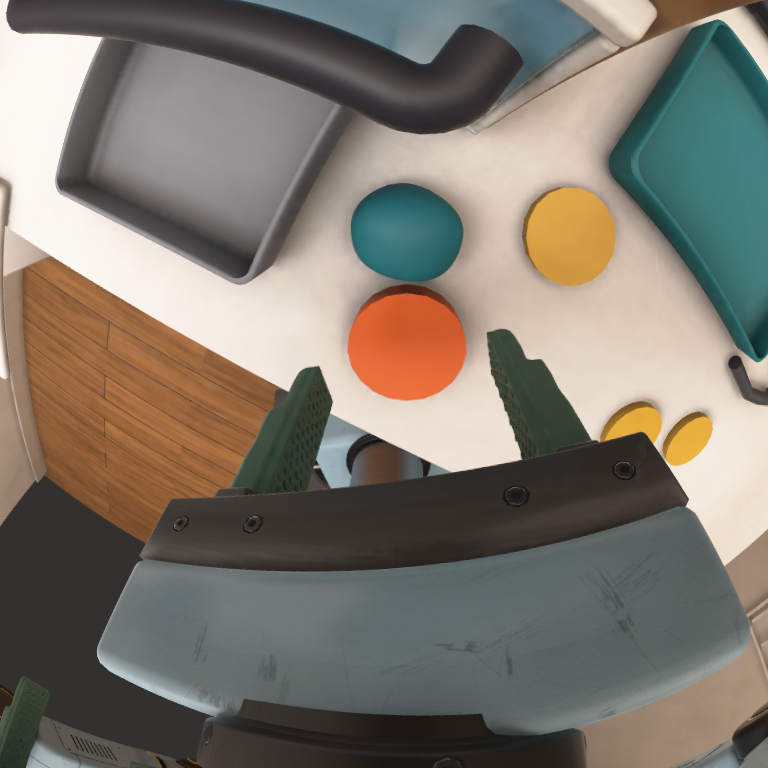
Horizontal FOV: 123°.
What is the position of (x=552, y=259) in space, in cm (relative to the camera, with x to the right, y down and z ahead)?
(9.1, -6.7, 17.2)

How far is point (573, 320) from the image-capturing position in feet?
0.65

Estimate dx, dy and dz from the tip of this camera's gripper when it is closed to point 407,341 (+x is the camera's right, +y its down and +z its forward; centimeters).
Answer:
(0.3, -1.6, 4.0)

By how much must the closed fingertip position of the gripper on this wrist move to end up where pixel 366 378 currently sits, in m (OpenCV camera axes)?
(-0.019, 0.004, 0.054)

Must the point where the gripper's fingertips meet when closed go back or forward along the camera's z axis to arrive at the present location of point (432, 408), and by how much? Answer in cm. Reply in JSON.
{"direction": "forward", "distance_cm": 8.4}

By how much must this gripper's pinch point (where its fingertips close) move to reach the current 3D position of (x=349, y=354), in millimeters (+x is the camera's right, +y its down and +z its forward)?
(-28, -10, 46)

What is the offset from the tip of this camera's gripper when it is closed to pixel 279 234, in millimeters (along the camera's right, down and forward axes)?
(-61, -67, 8)

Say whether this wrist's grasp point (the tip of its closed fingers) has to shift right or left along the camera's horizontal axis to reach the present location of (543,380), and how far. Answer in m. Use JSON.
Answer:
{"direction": "right", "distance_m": 0.039}

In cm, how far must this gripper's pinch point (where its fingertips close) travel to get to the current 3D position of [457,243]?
6.4

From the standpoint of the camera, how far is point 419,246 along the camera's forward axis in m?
0.15

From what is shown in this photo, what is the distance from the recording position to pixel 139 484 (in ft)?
5.15

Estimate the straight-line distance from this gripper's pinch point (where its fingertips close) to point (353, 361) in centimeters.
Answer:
5.6

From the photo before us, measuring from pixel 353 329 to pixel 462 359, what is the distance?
0.06 metres

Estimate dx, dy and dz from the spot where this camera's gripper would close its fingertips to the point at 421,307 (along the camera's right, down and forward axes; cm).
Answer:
(1.0, -3.3, 3.0)

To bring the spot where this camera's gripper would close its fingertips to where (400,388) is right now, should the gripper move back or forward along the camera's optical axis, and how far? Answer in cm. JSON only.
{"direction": "forward", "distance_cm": 5.6}

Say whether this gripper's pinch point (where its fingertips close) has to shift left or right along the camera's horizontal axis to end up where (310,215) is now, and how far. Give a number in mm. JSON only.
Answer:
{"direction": "left", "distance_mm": 49}

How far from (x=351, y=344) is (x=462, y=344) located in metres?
0.06

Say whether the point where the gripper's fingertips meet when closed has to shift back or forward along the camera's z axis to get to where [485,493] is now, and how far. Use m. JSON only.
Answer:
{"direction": "back", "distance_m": 0.094}

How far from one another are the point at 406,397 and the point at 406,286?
2.55 inches

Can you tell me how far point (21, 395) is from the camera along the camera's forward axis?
1.24 metres
